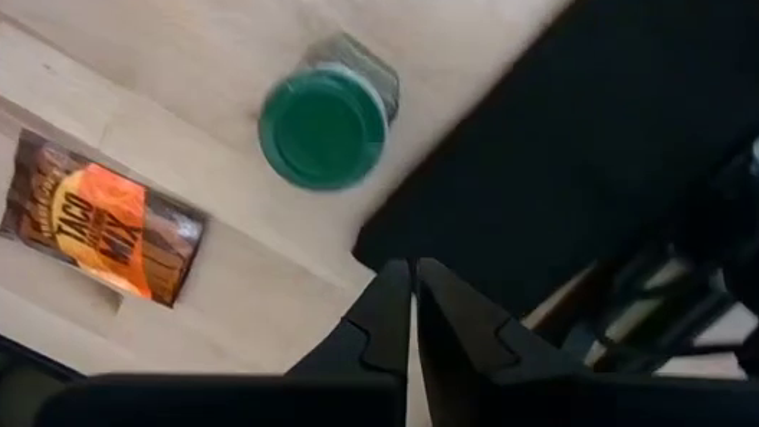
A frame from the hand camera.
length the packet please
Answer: 0.126 m.
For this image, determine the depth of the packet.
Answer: 0.295 m.
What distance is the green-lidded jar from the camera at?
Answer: 0.160 m.
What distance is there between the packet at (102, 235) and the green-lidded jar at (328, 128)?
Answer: 0.212 m.
